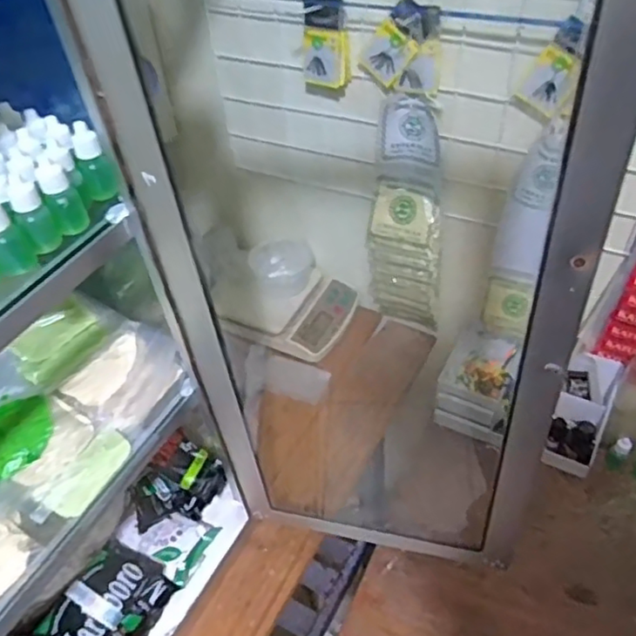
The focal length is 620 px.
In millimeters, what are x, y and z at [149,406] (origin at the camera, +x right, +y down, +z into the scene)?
(-155, 82, 573)

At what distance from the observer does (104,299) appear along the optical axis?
2.028ft

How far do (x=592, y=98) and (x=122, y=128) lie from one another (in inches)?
10.34

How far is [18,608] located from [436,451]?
1.960 ft

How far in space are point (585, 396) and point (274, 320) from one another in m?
0.47

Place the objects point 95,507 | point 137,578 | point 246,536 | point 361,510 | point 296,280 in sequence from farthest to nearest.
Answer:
point 361,510 → point 296,280 → point 246,536 → point 137,578 → point 95,507

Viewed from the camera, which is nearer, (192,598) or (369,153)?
(192,598)

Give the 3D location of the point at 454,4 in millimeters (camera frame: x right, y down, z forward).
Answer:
(141, -325, 644)

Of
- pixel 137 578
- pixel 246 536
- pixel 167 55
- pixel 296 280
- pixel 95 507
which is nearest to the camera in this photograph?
pixel 95 507

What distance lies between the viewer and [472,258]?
2.814 ft

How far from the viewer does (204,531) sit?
2.306 ft

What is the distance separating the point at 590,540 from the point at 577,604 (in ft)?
0.27

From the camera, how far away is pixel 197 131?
2.976 feet

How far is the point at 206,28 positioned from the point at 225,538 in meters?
0.63

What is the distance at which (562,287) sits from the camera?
38.2 cm

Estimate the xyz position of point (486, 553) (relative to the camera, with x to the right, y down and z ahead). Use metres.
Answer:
(0.176, 0.246, 0.648)

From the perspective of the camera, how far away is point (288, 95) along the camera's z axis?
33.50 inches

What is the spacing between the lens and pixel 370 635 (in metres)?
0.75

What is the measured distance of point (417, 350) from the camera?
965 mm

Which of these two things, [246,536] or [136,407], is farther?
[246,536]

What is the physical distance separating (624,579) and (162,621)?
21.87 inches

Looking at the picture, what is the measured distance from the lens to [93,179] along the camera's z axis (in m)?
0.45

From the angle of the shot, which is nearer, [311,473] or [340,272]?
[311,473]
